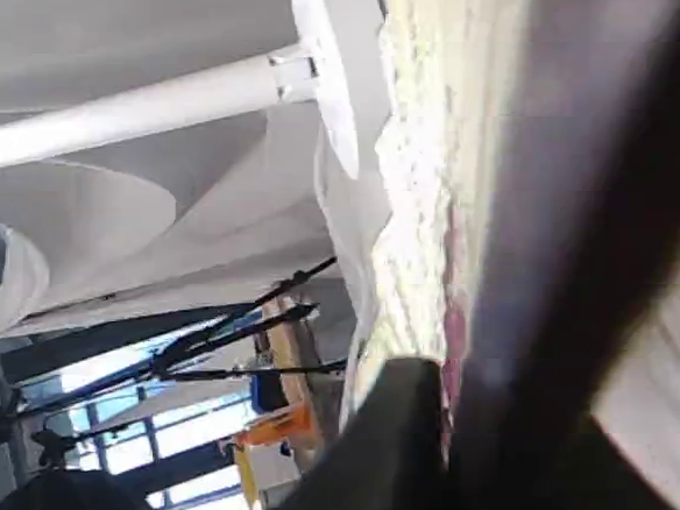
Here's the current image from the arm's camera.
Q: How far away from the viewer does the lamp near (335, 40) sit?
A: 0.55 m
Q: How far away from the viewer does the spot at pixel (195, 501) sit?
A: 5.28 m
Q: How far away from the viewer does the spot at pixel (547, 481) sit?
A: 0.09 m
